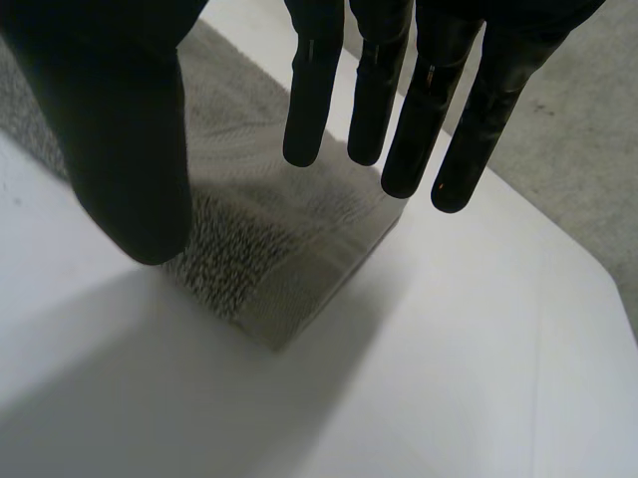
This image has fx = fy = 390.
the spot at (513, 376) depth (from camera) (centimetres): 24.0
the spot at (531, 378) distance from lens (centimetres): 24.7
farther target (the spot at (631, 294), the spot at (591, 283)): spot at (631, 294)
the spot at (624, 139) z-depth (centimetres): 52.2
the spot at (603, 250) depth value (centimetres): 57.2
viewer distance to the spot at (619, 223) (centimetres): 55.3
